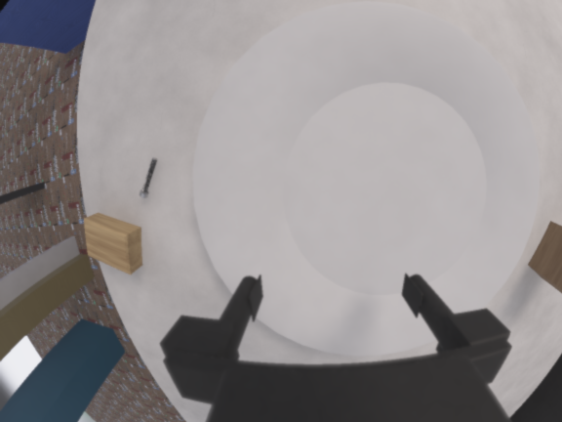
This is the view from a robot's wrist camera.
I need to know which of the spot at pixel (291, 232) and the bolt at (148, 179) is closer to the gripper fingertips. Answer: the spot at pixel (291, 232)
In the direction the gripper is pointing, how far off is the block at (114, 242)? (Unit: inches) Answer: 0.5 in
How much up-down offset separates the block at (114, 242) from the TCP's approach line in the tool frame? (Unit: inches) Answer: up by 0.6 in
